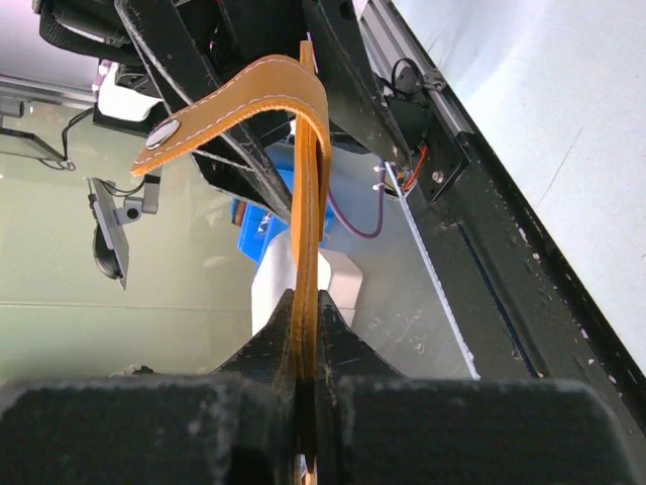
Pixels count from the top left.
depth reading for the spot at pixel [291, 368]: 8.3 cm
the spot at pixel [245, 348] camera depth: 9.1 cm
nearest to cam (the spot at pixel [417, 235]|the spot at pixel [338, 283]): the spot at pixel [417, 235]
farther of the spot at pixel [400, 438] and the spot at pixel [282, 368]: the spot at pixel [282, 368]
